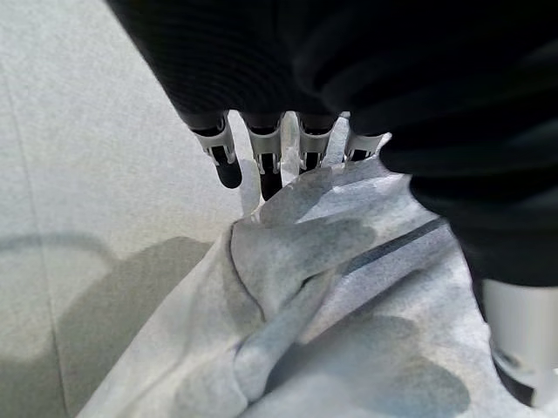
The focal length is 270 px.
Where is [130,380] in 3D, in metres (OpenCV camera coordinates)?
(-0.068, 0.068, 0.120)

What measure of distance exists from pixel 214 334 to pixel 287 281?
3.7 cm

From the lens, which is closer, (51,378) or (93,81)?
(51,378)

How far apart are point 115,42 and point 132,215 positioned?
0.482 ft

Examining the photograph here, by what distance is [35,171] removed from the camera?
187 millimetres

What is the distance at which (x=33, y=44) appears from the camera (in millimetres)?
199

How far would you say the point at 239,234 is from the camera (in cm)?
12.5

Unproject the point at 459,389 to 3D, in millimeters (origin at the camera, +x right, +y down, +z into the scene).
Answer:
(62, 59, 98)

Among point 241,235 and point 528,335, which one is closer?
point 528,335

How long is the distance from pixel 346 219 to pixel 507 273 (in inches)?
2.24

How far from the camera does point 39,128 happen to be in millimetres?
193

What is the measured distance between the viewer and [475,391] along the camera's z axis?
96mm

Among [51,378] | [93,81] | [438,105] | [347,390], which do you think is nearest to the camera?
[438,105]

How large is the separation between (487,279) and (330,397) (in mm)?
68

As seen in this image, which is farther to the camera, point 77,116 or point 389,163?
point 77,116

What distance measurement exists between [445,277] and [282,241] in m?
0.070

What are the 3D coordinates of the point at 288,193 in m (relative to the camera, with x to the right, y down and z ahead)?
(0.001, -0.014, 0.124)

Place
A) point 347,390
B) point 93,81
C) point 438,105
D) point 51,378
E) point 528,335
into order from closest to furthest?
point 438,105, point 528,335, point 347,390, point 51,378, point 93,81

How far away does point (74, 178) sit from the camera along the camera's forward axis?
0.197m

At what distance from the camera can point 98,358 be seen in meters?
0.185

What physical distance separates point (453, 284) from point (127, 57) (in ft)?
0.925

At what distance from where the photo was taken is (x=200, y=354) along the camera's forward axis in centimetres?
10.8

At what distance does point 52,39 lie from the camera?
20.6 centimetres
